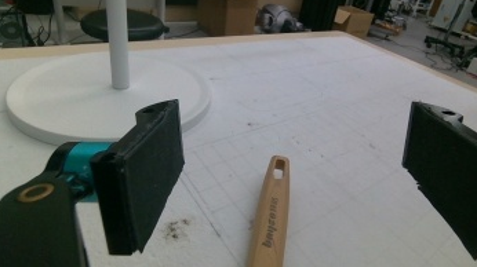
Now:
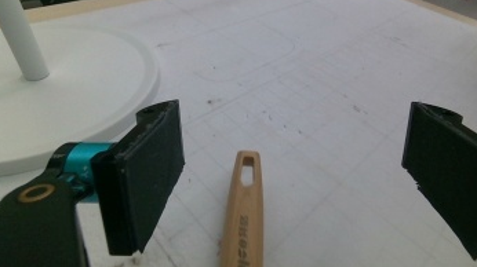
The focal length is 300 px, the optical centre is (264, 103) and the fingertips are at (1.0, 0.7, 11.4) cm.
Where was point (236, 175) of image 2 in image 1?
[269, 171]
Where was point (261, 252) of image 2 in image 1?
[285, 227]
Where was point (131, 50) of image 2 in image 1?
[190, 79]
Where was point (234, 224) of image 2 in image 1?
[266, 203]
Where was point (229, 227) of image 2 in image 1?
[261, 207]
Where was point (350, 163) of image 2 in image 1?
[363, 184]
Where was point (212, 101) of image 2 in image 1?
[252, 123]
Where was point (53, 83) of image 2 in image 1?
[131, 93]
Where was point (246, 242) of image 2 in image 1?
[275, 215]
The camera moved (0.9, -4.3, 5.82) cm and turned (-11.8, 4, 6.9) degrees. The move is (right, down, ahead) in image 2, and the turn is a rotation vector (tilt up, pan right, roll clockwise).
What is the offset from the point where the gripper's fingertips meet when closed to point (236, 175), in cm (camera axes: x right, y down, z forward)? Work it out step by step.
Same point in image 1: (269, 171)
Lens distortion: small
Corrected for the turn = (269, 171) rotated by (11.8, -4, -6.9) degrees = (252, 108)
Disparity in y = 108 - 175 = -67 px
Pixels from centre = 108 - 103 = 5 px
Depth = (focal length * move down - pixels from centre * move ahead) / disparity = (300 * (-4.3) - 5 * 5.82) / (-67) = (-1290 - 29.1) / (-67) = -1319.1 / (-67) = 19.7 cm
Right of the camera = (x - centre x) * depth / focal length = (236 - 264) * 19.7 / 300 = -1.8 cm
Down from the camera = (y - centre y) * depth / focal length = (175 - 103) * 19.7 / 300 = 4.7 cm
Offset = (right, down, depth) - fingertips = (-1.8, 4.7, 19.7) - (1.0, 0.7, 11.4) = (-2.8, 4.0, 8.3) cm
If I closed now, would that point be between the fingertips? no
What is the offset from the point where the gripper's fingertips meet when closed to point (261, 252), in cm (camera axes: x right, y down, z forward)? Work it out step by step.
Same point in image 1: (285, 227)
Lens distortion: small
Corrected for the turn = (285, 227) rotated by (11.8, -4, -6.9) degrees = (274, 157)
Disparity in y = 157 - 252 = -95 px
Pixels from centre = 157 - 103 = 54 px
Depth = (focal length * move down - pixels from centre * move ahead) / disparity = (300 * (-4.3) - 54 * 5.82) / (-95) = (-1290 - 314.28) / (-95) = -1604.28 / (-95) = 16.9 cm
Right of the camera = (x - centre x) * depth / focal length = (261 - 264) * 16.9 / 300 = -0.2 cm
Down from the camera = (y - centre y) * depth / focal length = (252 - 103) * 16.9 / 300 = 8.4 cm
Offset = (right, down, depth) - fingertips = (-0.2, 8.4, 16.9) - (1.0, 0.7, 11.4) = (-1.2, 7.7, 5.5) cm
If I closed now, would that point be between the fingertips? no
